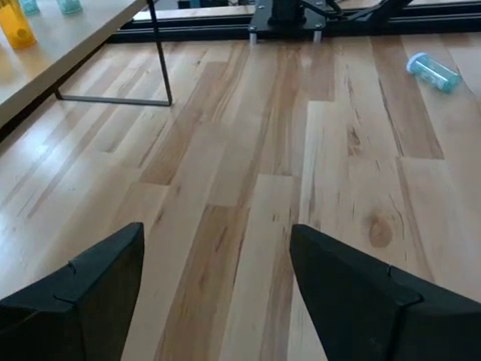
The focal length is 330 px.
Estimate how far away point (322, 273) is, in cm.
8.7
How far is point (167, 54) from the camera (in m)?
0.595
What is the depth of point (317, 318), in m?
0.090
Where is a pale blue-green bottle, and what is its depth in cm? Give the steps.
Pixel: (425, 68)
Opposite edges: (409, 58), (457, 85)
Span in the image = √((457 - 409)² + (85 - 58)²) = 55 px
Physical span ≈ 6.6 cm
Distance = focal length · physical span / span in the image = 330 · 6.6 / 55 = 39.6 cm
